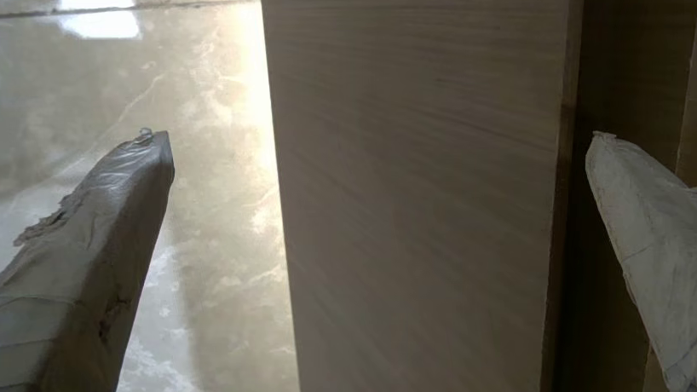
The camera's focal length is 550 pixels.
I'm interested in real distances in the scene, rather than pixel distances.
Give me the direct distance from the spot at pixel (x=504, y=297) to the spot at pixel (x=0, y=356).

It's about 149 mm.

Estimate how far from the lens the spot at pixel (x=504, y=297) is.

182 mm from the camera.

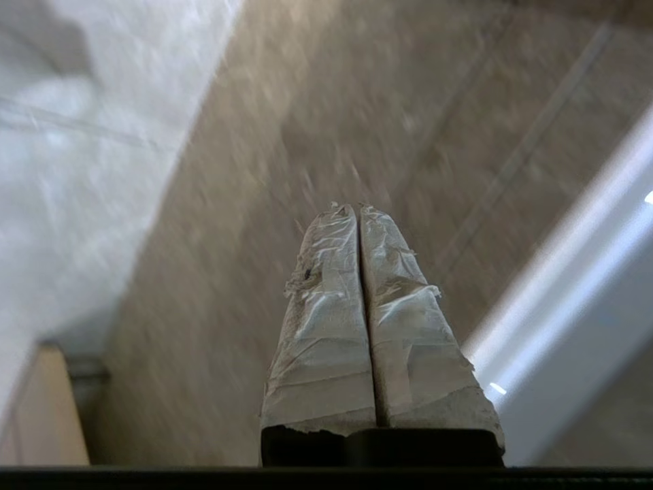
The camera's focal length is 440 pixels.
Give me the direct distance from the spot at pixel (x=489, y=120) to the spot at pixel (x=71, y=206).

It's about 690 mm.

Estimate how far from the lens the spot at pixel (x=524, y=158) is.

355 mm from the camera.

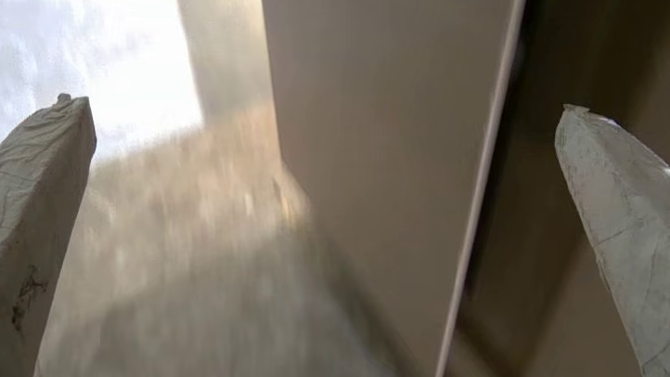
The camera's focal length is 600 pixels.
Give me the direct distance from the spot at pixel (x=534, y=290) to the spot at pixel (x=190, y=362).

It's about 340 mm.

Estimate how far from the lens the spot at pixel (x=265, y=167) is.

759 mm from the camera.

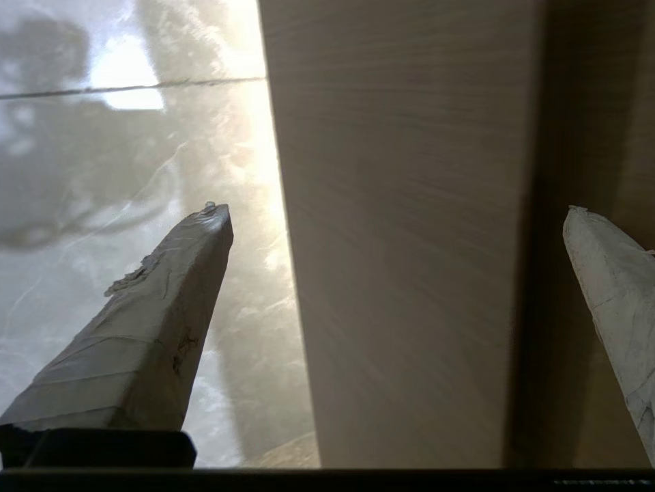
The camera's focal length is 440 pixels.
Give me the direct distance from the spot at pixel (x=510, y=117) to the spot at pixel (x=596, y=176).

It's about 34 mm.

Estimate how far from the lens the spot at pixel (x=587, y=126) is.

119 mm from the camera.

